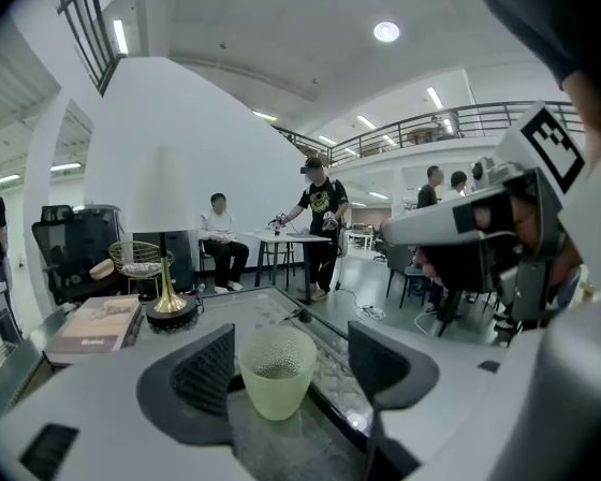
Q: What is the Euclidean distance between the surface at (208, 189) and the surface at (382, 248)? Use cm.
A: 519 cm
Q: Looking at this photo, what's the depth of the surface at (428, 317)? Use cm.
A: About 143 cm.
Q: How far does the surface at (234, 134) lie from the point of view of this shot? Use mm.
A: The depth is 2198 mm.
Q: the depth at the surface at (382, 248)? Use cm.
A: It's 516 cm away.
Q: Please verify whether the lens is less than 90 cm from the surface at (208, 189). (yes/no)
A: no
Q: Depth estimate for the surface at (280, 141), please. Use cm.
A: It's about 272 cm away.
